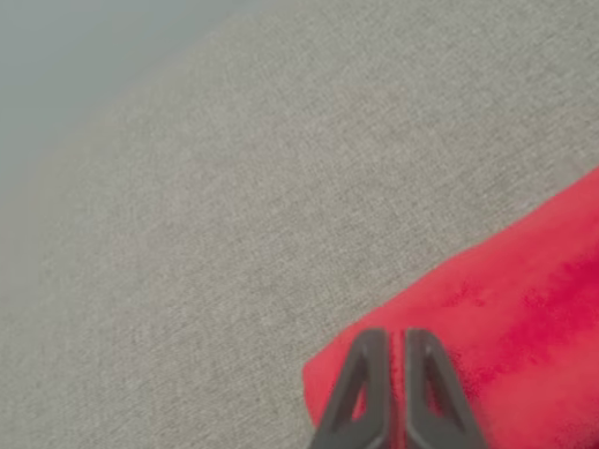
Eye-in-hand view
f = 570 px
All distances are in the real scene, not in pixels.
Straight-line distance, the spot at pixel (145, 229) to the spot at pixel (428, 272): 13.2 centimeters.
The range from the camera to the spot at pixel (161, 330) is 19.7 centimeters.
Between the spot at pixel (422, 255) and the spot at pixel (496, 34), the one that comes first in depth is the spot at pixel (422, 255).
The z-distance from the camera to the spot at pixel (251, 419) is 15.3 centimeters.
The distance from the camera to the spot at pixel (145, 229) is 24.0 centimeters.
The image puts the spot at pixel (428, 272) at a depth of 14.8 centimeters.
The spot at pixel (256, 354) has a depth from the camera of 16.6 centimeters.
